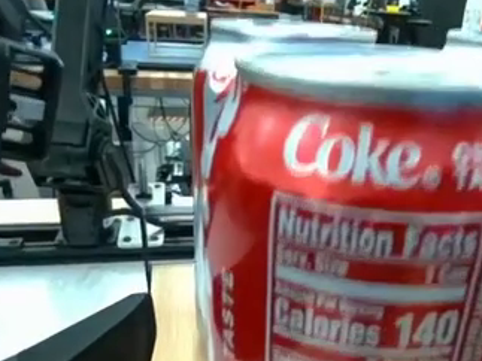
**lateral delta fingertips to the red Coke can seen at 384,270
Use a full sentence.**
The lateral shift required before the jaws line up with the red Coke can seen at 384,270 is 0.4 cm to the right.

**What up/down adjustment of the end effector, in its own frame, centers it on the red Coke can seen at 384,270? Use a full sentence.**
Seen from the wrist camera, the red Coke can seen at 384,270 sits off the gripper axis vertically, at 2.7 cm up.

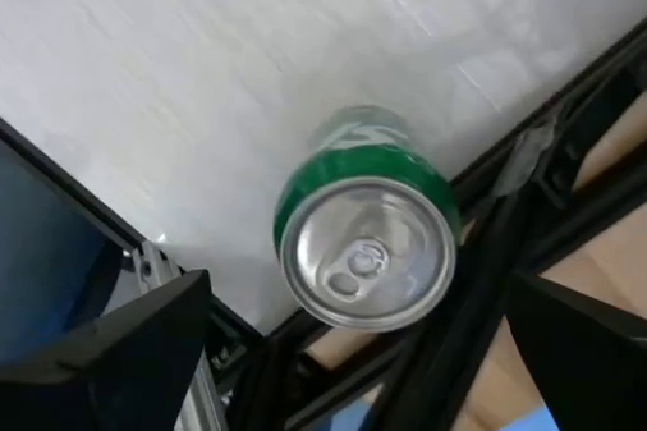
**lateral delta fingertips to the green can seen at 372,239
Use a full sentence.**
The lateral shift required before the jaws line up with the green can seen at 372,239 is 0.5 cm to the right.

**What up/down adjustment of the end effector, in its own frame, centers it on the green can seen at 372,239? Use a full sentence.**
Seen from the wrist camera, the green can seen at 372,239 sits off the gripper axis vertically, at 0.5 cm up.

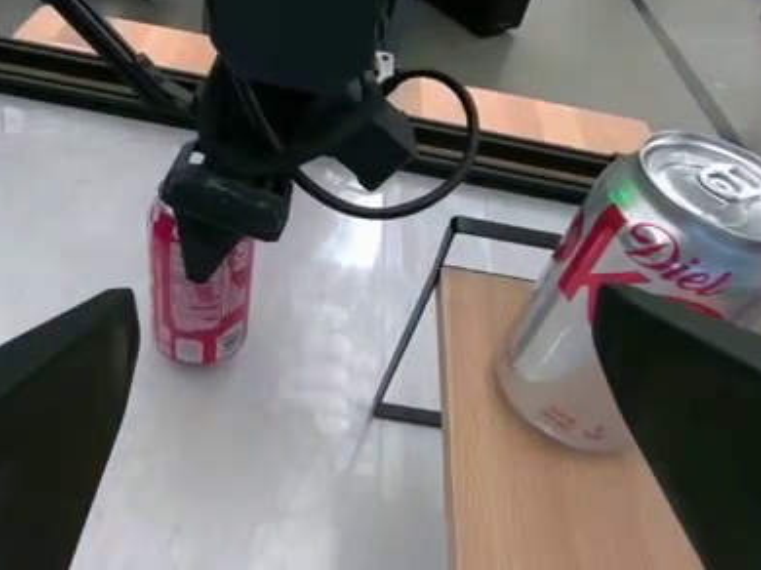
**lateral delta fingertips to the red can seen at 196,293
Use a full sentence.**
The lateral shift required before the jaws line up with the red can seen at 196,293 is 7.2 cm to the left.

